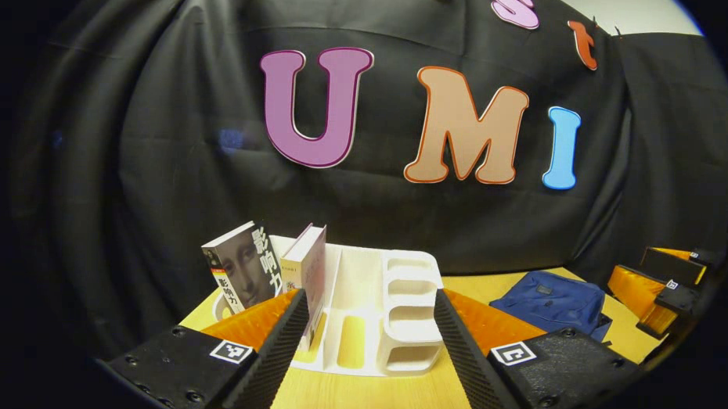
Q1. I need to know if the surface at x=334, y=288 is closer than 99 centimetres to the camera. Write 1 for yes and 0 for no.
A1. 1

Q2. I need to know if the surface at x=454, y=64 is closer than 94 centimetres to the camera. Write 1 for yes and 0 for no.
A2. 1

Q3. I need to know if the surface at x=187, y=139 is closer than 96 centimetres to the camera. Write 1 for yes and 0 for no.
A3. 1

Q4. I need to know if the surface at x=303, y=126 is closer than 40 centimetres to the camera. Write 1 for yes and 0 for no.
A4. 0

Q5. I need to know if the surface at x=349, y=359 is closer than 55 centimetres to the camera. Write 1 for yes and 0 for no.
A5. 1

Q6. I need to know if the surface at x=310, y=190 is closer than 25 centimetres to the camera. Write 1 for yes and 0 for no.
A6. 0

